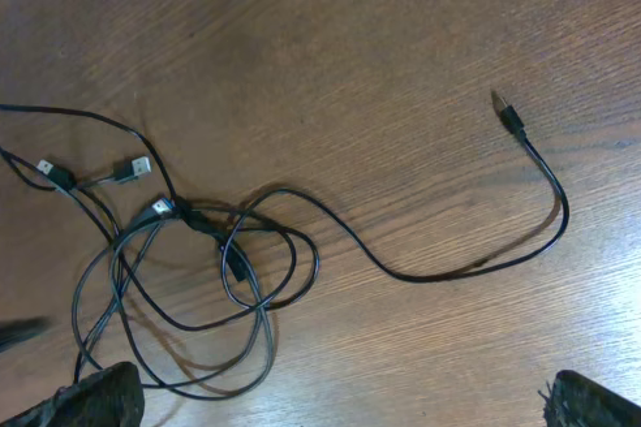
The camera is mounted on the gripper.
How far is the small plug at 59,175 from the end of the gripper fingers? A rough figure will do. ~36 cm.
